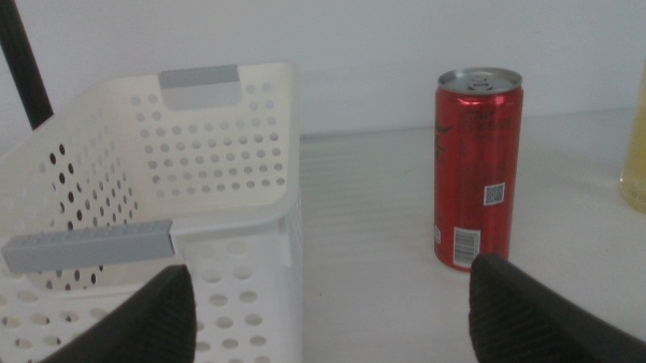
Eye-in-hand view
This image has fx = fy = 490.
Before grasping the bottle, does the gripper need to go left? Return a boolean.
false
